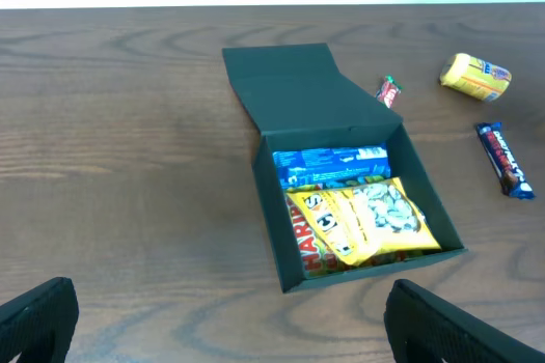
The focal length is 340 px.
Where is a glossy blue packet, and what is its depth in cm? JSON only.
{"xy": [518, 190], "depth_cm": 48.8}
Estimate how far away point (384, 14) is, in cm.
68.7
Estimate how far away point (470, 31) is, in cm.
69.0
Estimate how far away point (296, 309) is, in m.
0.401
